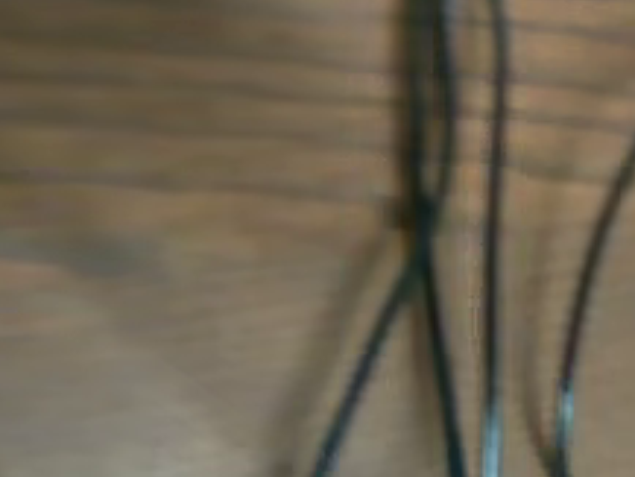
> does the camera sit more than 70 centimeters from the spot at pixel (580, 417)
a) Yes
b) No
b
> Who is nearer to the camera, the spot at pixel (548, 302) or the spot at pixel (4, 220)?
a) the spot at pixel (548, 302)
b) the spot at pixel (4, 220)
b
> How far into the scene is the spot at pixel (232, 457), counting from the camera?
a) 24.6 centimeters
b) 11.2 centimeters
a
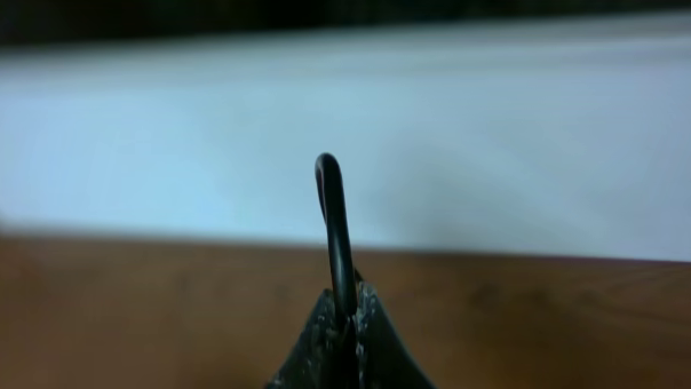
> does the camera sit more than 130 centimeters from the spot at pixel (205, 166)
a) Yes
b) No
b
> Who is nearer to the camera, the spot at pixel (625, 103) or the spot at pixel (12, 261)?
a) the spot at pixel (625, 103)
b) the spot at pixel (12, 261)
a
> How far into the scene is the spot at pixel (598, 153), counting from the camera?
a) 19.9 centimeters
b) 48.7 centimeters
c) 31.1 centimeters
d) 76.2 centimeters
b
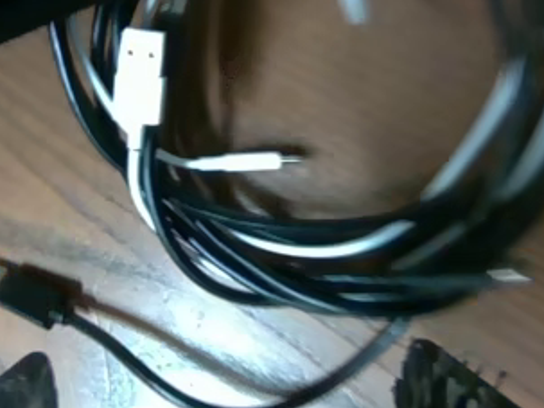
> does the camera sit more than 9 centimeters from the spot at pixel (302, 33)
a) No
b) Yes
b
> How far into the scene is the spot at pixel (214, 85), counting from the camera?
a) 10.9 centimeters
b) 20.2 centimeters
b
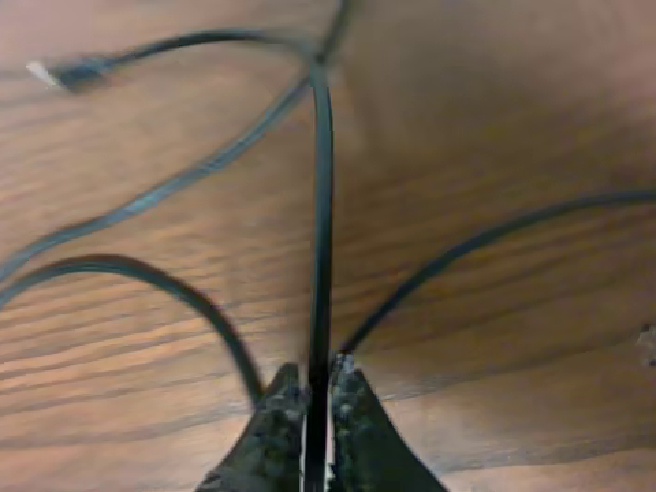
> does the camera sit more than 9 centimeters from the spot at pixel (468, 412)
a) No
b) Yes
b
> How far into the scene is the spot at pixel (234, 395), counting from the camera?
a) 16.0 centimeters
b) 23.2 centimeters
a
